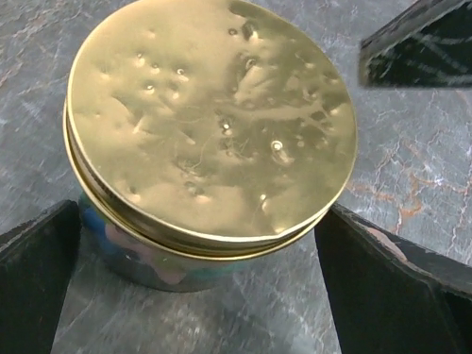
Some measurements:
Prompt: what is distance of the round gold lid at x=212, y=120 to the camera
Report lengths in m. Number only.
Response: 0.105

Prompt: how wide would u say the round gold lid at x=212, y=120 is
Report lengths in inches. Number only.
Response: 3.0

